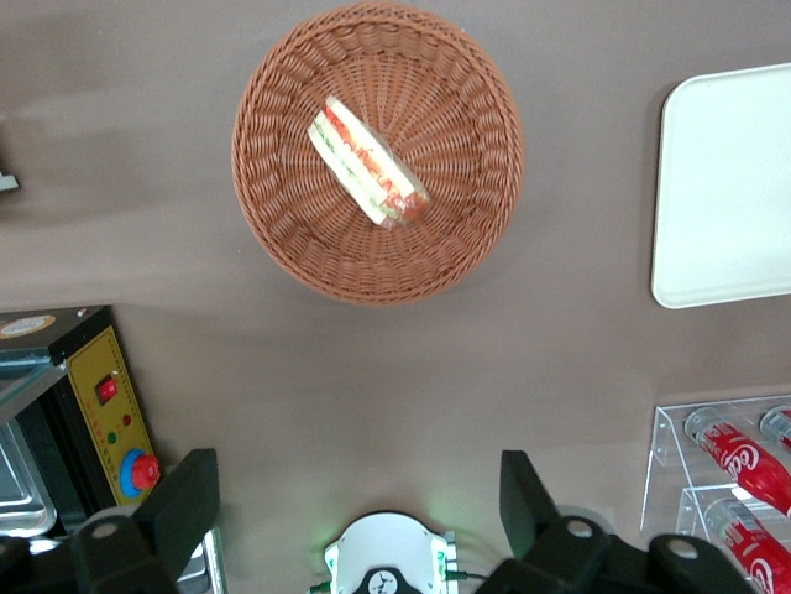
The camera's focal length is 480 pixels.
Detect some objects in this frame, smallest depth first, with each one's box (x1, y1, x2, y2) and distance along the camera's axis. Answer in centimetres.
wrapped sandwich: [308, 97, 430, 229], 42.2 cm
brown wicker basket: [232, 4, 523, 304], 49.1 cm
red soda bottle: [704, 499, 791, 594], 53.2 cm
red soda bottle: [685, 407, 791, 517], 55.5 cm
white rectangular tray: [653, 64, 791, 308], 56.8 cm
clear plastic bin: [640, 395, 791, 549], 70.7 cm

